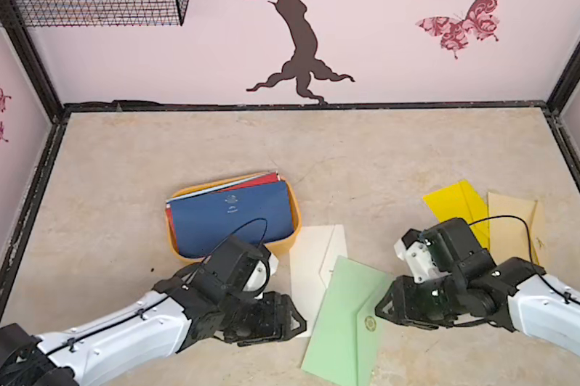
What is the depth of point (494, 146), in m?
1.182
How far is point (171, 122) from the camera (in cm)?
121.7
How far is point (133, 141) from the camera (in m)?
1.181
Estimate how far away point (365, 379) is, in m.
0.850
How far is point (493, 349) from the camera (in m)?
0.877
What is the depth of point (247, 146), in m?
1.179
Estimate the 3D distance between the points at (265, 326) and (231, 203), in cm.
27.8
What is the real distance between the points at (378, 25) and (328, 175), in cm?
33.9
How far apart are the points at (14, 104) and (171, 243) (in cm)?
46.4
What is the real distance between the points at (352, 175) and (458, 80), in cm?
36.4
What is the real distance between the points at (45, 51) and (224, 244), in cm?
74.7
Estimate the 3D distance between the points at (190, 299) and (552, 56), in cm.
98.8
